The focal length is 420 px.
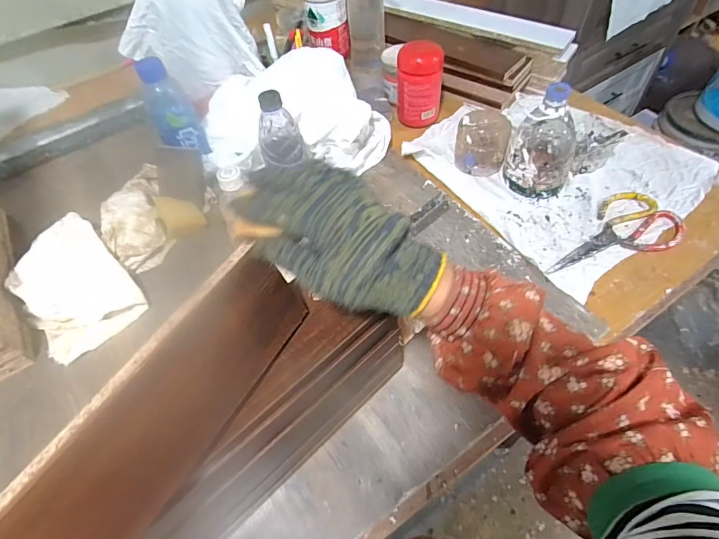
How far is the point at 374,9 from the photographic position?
0.806 metres

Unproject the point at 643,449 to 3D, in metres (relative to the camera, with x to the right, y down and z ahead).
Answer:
(0.165, 0.105, 0.242)

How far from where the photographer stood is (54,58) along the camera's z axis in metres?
1.023

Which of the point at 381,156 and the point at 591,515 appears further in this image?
the point at 381,156

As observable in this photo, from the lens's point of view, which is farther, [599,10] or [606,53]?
[606,53]

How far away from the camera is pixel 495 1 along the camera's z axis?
4.974 ft

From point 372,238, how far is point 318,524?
34.0 centimetres

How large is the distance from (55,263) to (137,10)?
44.5cm

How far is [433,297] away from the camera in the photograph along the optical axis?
293 mm

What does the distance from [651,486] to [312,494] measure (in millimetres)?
336

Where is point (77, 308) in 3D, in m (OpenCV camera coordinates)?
(-0.415, 0.058, 0.613)

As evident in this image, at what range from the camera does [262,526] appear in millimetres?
448

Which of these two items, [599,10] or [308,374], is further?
[599,10]

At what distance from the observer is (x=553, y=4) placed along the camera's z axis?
1.413 metres

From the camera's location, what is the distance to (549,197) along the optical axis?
0.728m

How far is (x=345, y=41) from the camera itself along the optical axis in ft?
2.960

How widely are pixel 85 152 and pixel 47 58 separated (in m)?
0.368

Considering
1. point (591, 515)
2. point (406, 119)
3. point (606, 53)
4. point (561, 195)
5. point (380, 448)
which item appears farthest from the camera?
point (606, 53)

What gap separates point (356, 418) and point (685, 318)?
1812 millimetres

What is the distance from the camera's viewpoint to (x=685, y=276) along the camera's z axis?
62.6cm

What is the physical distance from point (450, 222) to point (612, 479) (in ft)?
1.586

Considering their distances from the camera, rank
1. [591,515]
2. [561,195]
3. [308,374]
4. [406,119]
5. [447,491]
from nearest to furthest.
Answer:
[591,515], [308,374], [561,195], [406,119], [447,491]

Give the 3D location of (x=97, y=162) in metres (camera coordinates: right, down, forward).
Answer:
(-0.527, -0.216, 0.834)
